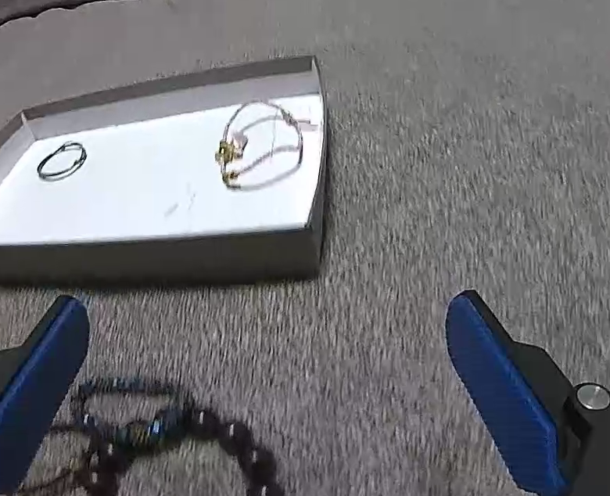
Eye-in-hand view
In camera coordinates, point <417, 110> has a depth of thirty-four centimetres.
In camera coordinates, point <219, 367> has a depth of twenty-two centimetres.
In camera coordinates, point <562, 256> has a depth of twenty-three centimetres.
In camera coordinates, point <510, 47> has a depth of thirty-nine centimetres.
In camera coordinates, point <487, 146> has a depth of thirty centimetres.
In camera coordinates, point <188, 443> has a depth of nineteen centimetres.
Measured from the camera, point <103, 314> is twenty-five centimetres away.
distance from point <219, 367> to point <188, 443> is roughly four centimetres
